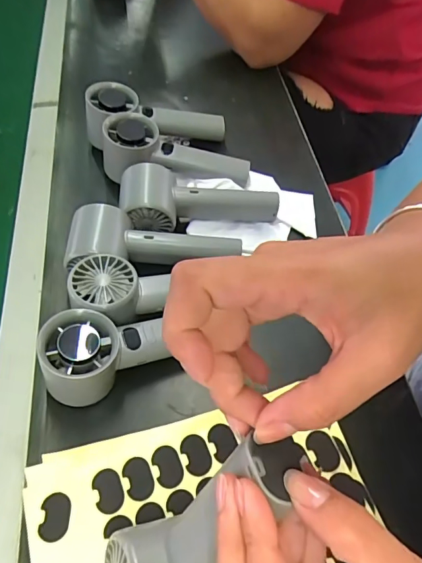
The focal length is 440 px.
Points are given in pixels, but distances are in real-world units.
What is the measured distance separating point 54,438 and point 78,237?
16.3 centimetres

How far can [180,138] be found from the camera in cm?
52.6

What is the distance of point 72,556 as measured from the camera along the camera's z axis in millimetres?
287

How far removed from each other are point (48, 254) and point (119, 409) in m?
0.168

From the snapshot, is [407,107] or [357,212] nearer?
[407,107]

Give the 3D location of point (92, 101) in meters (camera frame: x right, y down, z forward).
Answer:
(-0.129, -0.196, 0.481)

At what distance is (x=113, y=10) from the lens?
70.1 cm

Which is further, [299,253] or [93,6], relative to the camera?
[93,6]

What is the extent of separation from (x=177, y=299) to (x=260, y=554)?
0.305 ft

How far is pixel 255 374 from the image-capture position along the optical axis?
0.209 m

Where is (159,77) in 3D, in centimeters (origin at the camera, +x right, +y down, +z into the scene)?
(-7.6, -30.0, 65.0)

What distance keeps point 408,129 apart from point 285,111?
427 millimetres

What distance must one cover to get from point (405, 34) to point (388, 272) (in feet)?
2.531

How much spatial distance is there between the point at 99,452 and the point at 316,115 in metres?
0.642

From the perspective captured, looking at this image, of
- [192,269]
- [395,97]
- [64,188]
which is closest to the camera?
[192,269]

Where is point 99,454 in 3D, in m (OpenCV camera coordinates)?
(-0.081, 0.126, 0.323)

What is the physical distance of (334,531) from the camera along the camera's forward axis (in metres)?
0.155

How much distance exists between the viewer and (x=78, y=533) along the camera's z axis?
295mm

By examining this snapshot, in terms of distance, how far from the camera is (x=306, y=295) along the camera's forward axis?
0.159 metres

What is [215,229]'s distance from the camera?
1.513 feet

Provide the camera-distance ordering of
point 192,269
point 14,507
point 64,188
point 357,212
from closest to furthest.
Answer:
point 192,269 → point 14,507 → point 64,188 → point 357,212

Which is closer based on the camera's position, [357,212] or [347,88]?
[347,88]

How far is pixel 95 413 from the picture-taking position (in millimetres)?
359
